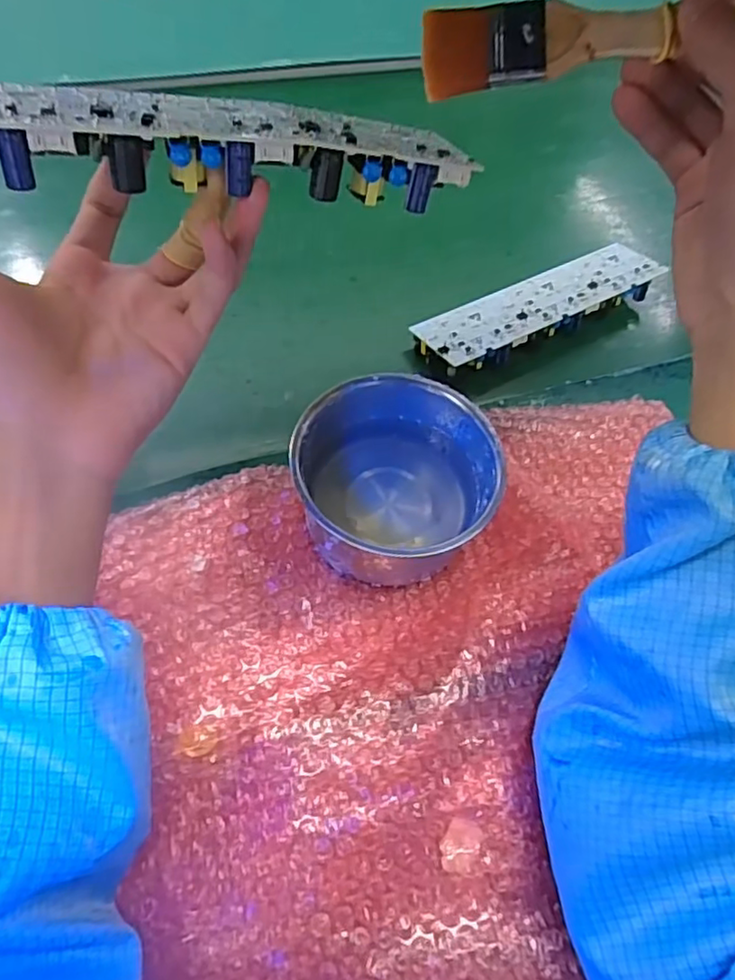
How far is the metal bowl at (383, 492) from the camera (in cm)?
38.7
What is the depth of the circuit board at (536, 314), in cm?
52.9
